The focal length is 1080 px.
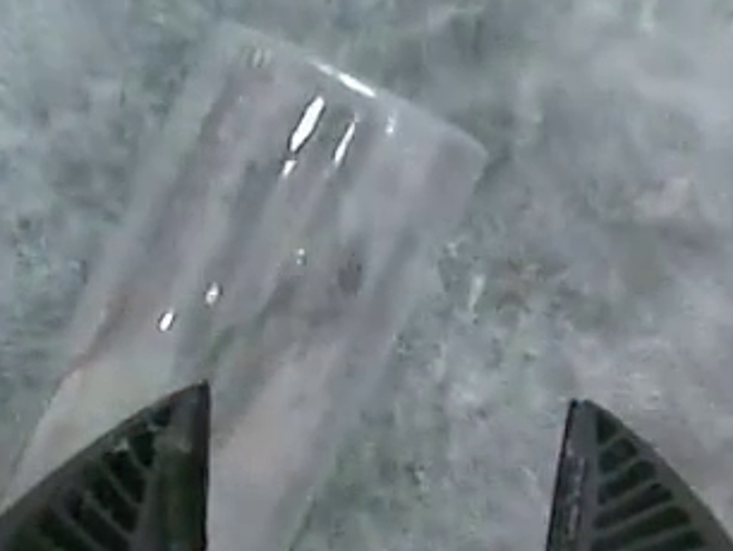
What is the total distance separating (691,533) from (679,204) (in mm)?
81

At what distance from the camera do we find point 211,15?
169mm

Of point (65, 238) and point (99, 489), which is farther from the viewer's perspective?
point (65, 238)

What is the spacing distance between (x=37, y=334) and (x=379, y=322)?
0.181 feet

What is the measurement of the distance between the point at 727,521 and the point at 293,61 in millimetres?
105

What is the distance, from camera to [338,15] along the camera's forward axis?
0.559ft

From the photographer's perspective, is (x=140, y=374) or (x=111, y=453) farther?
(x=140, y=374)

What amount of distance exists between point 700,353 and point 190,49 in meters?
0.097

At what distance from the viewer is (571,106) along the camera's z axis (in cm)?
17.4

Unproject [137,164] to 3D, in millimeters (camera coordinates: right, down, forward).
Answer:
(-36, -18, 171)

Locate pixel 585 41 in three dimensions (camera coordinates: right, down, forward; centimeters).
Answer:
(3.5, -3.7, 17.4)

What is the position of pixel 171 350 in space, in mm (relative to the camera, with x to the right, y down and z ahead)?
(-32, 12, 175)

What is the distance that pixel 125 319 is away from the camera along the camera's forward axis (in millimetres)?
173

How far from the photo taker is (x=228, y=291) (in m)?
0.174

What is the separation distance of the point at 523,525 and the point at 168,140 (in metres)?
0.086

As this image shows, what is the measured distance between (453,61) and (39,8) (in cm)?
6.6

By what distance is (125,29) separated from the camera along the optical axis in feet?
0.552

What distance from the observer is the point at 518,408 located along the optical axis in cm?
17.9

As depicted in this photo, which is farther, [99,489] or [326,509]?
[326,509]

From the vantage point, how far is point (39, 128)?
169mm

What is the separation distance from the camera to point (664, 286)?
7.04 inches
